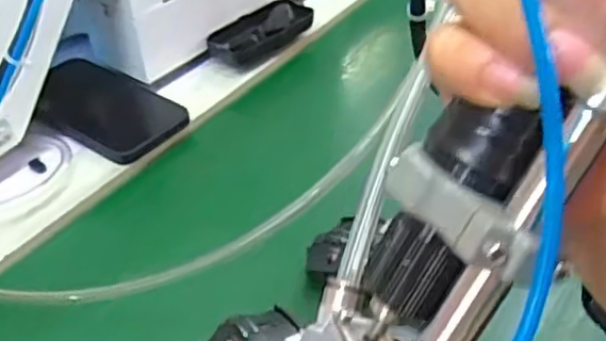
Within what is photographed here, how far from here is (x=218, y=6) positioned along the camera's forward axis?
0.657 m

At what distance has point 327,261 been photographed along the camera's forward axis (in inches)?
18.33

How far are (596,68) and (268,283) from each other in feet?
1.411

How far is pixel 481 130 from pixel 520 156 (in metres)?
0.012

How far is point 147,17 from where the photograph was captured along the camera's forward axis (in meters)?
0.607

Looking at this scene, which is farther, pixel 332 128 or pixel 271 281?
pixel 332 128

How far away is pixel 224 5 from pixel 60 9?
16.7 centimetres

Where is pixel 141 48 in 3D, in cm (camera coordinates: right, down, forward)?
(-14.1, -10.7, 62.2)

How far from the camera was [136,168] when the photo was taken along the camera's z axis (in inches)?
22.95

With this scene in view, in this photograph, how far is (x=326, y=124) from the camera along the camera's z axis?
0.870 metres

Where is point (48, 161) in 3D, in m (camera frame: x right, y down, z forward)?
(-0.205, -0.007, 0.578)

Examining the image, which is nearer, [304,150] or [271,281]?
[271,281]

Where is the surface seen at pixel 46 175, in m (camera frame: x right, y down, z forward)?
(-0.201, 0.004, 0.564)

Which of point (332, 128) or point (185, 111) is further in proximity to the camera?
point (332, 128)

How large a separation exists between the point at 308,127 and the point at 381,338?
64.1 centimetres

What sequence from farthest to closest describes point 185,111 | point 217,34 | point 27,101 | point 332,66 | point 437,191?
point 332,66 → point 217,34 → point 185,111 → point 27,101 → point 437,191

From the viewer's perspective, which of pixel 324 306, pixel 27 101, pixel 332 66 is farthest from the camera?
pixel 332 66

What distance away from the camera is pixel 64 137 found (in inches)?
23.49

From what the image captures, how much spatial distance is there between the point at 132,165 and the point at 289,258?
5.80 inches

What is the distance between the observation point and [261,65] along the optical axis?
0.679 metres

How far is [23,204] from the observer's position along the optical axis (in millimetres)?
541

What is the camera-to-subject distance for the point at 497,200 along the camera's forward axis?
18.7 centimetres

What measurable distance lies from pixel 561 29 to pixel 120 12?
1.667 feet
